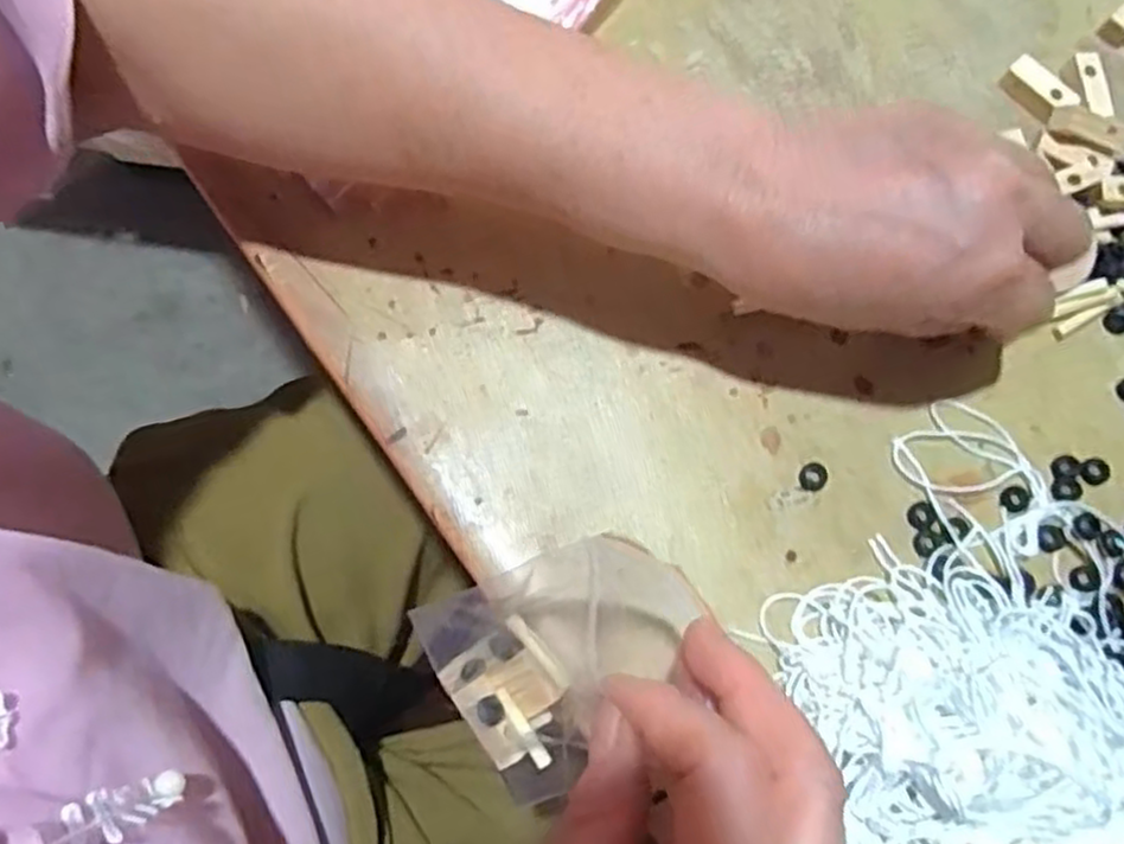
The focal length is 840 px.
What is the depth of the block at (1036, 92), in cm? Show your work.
Edges: (1019, 56), (1077, 106)
Actual size ~ 3.2 cm
Size in pixels = sqrt((1077 - 1019)**2 + (106 - 56)**2) = 77 px
Depth = focal length * actual size / size in pixels = 840 * 3.2 / 77 = 34.9 cm
